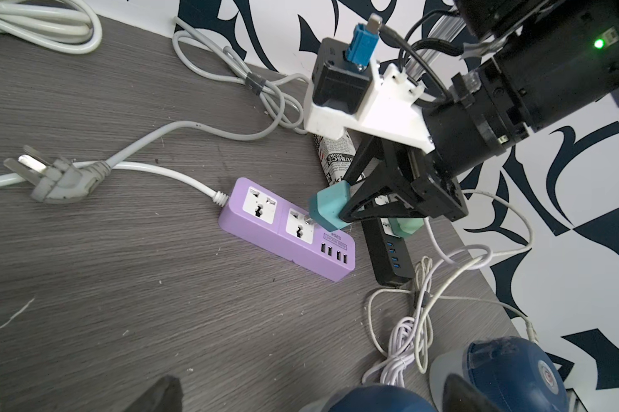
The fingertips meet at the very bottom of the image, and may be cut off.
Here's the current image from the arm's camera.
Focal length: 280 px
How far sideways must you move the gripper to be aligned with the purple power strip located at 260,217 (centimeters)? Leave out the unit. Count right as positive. -4.5
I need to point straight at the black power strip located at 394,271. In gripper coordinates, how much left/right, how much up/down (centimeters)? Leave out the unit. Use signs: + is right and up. (11.7, -11.9)
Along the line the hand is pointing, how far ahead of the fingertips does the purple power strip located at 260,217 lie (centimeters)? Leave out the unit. 19.9
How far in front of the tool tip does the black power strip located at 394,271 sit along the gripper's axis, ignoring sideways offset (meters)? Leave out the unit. 0.248
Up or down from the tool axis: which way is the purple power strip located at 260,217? down
